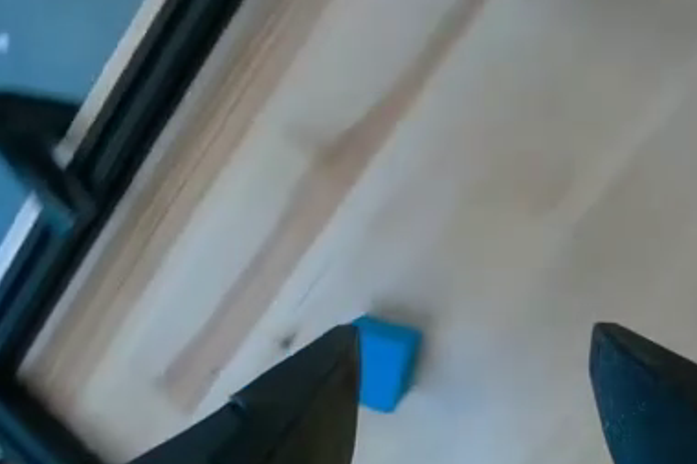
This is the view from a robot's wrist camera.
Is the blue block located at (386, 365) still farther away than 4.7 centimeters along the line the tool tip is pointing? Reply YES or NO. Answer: YES
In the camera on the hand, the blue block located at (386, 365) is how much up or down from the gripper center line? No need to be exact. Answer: down: 7 centimeters
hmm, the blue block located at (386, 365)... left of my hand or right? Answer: left
